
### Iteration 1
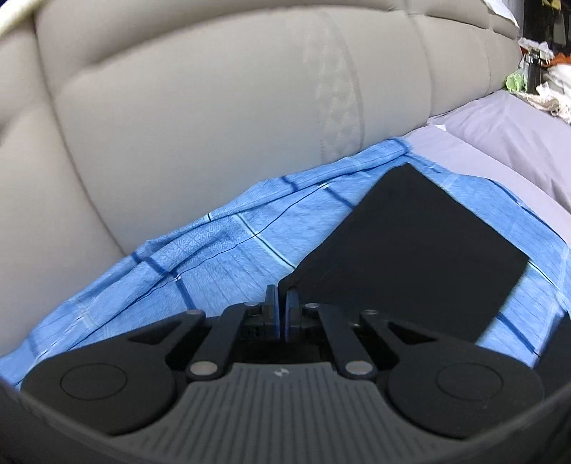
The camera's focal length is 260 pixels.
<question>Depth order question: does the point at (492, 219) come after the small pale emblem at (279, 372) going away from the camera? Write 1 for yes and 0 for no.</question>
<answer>1</answer>

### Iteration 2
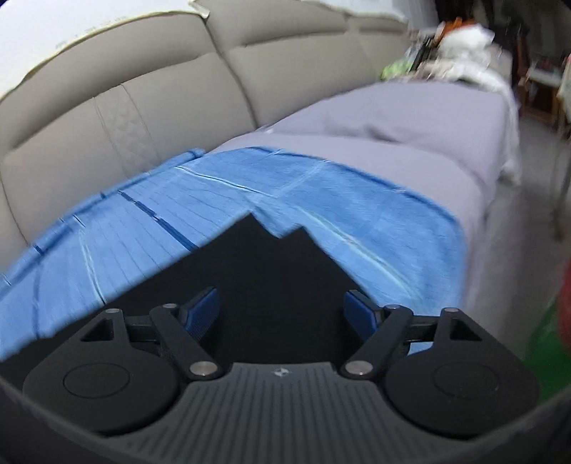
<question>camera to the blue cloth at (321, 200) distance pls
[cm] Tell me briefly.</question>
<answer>27 cm.</answer>
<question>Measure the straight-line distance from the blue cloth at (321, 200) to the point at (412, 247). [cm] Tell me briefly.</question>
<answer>Roughly 10 cm.</answer>
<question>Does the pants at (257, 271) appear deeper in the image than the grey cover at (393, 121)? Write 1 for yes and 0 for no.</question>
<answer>0</answer>
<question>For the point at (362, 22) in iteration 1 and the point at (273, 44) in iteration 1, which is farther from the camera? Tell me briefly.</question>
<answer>The point at (362, 22) in iteration 1 is the more distant one.</answer>
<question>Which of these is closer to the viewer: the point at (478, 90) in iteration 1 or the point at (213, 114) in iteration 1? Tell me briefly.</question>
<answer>The point at (213, 114) in iteration 1 is nearer the lens.</answer>
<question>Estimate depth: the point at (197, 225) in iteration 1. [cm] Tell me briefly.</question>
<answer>It's about 30 cm away.</answer>
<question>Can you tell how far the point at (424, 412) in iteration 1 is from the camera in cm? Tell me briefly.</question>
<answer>Roughly 4 cm.</answer>
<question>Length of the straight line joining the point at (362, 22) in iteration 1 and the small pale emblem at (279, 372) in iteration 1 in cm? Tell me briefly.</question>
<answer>My estimate is 49 cm.</answer>
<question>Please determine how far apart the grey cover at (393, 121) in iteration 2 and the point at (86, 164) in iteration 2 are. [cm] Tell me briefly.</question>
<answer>I'd say 64 cm.</answer>
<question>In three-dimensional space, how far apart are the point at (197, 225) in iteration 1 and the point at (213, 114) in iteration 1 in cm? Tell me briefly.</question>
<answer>It's about 13 cm.</answer>
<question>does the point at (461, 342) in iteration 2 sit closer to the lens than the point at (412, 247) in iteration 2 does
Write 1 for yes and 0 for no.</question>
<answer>1</answer>
